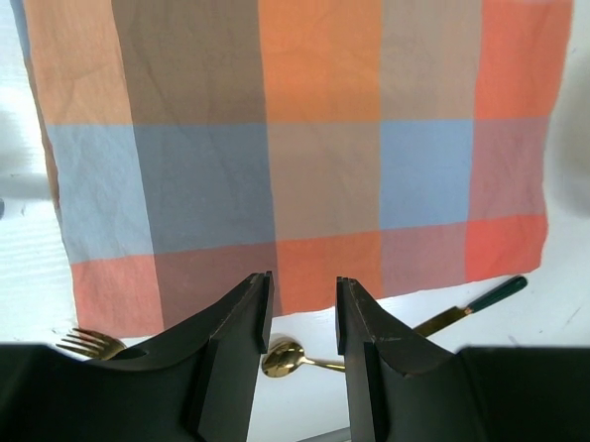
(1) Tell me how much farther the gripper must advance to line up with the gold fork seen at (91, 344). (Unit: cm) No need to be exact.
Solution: 5 cm
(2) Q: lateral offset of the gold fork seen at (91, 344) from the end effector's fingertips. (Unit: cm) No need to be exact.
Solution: Left: 18 cm
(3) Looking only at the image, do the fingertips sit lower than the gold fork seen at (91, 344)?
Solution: No
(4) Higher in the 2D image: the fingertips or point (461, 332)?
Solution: The fingertips
